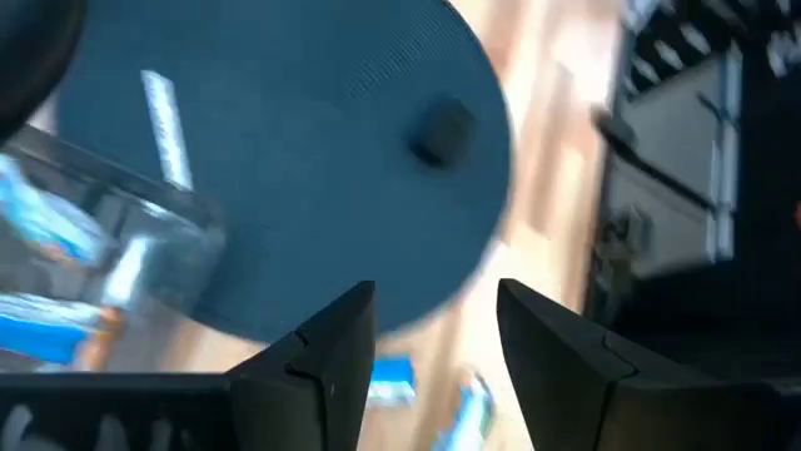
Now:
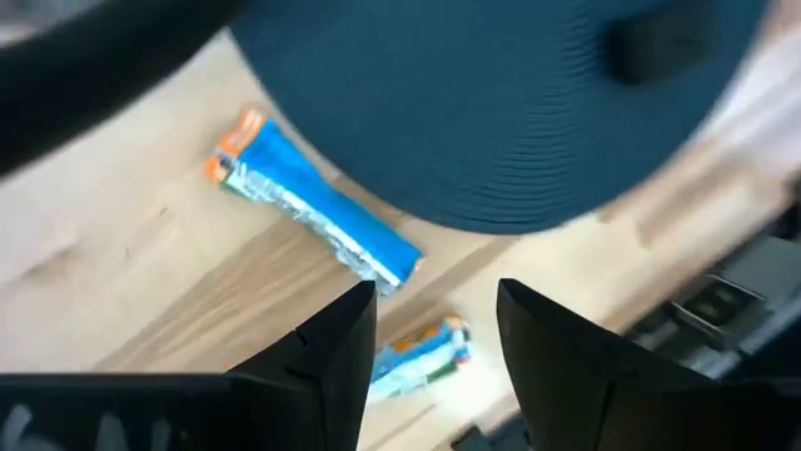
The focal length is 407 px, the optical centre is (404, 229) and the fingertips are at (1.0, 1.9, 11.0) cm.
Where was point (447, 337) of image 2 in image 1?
[469, 393]
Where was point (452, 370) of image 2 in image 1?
[490, 416]
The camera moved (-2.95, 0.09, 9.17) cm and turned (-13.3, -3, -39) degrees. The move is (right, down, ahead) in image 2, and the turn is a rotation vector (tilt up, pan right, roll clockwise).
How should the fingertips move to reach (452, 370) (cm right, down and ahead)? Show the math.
Match in image 1: (490, 416)
Lens distortion: small
With the camera's turn undone = (490, 416) rotated by (13.3, 3, 39) degrees = (406, 335)
Parallax in x = 406 − 452 = -46 px
Pixels from centre = 406 − 404 = 2 px
Depth = (focal length × move right − pixels from centre × move ahead) ÷ parallax = (407 × (-2.95) − 2 × 9.17) ÷ (-46) = (-1200.65 − 18.34) ÷ (-46) = -1218.99 ÷ (-46) = 26.5 cm
Right of the camera = (x − centre x) × depth ÷ focal length = (452 − 404) × 26.5 ÷ 407 = 3.1 cm
Down from the camera = (y − centre y) × depth ÷ focal length = (370 − 229) × 26.5 ÷ 407 = 9.2 cm
Offset = (right, down, depth) − fingertips = (3.1, 9.2, 26.5) − (1.0, 1.9, 11.0) = (2.1, 7.3, 15.5) cm
Between the fingers? no
